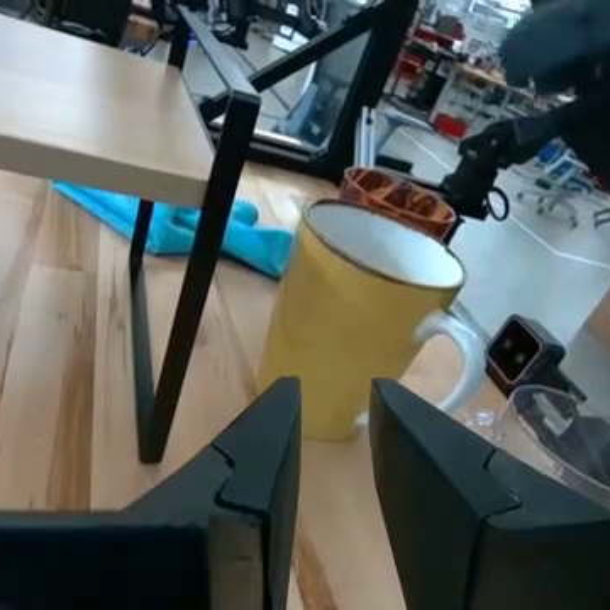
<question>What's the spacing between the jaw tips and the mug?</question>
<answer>0.171m.</answer>
